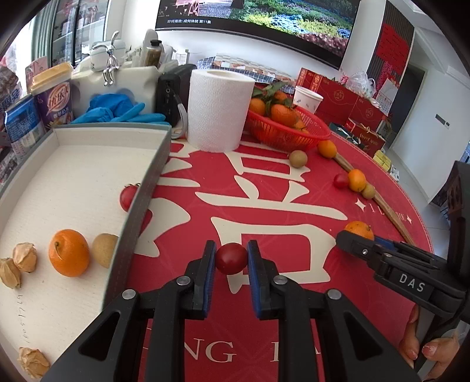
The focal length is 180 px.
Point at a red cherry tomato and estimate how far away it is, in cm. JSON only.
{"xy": [231, 258], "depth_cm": 10.1}
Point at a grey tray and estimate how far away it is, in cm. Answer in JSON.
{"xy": [137, 206], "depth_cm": 11.8}
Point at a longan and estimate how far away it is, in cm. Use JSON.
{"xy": [103, 250], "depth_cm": 9.3}
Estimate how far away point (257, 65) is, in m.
1.300
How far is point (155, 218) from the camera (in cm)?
14.8
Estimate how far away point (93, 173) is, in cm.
15.9
